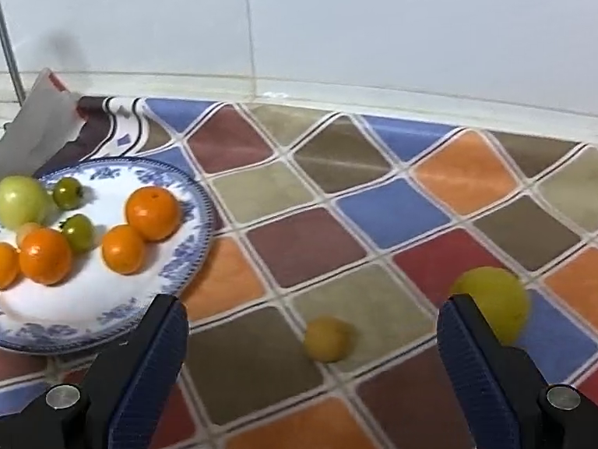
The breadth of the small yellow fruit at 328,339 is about 3.0 centimetres.
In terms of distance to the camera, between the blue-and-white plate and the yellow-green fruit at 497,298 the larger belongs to the blue-and-white plate.
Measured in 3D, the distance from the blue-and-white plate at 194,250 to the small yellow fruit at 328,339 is 12.2 centimetres.
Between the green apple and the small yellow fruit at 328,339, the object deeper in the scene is the green apple.
